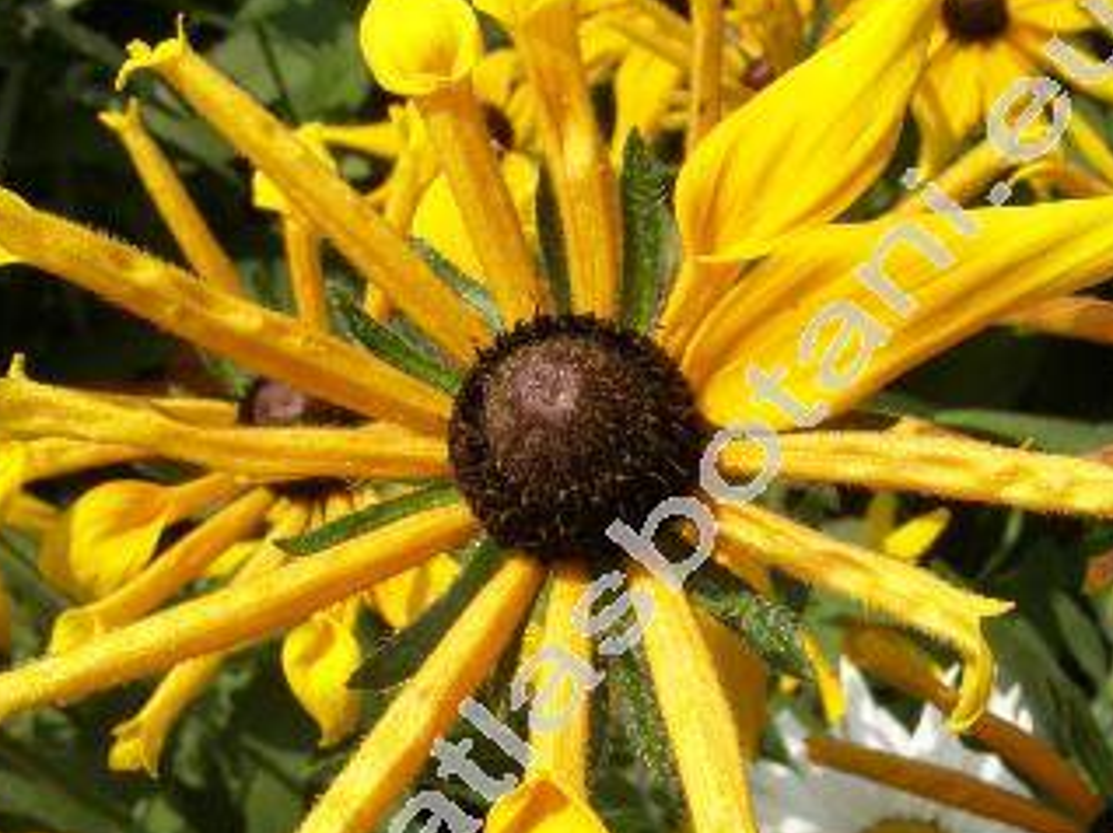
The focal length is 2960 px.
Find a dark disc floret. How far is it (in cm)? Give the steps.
Location: (572, 435)
Endpoints: (460, 488), (687, 386)
Size in pixels = √((687 − 460)² + (488 − 386)²) = 249 px
Physical size ≈ 1.8 cm
Depth = focal length × physical size ÷ size in pixels = 2960 × 1.8 ÷ 249 = 21.4 cm
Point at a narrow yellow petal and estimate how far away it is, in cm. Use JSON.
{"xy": [911, 295], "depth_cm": 20.5}
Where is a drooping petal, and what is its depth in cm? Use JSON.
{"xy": [369, 782], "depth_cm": 20.9}
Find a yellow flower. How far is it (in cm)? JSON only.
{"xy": [589, 453], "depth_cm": 21.1}
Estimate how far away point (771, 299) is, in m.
0.21
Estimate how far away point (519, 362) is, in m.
0.21
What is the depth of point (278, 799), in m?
0.33
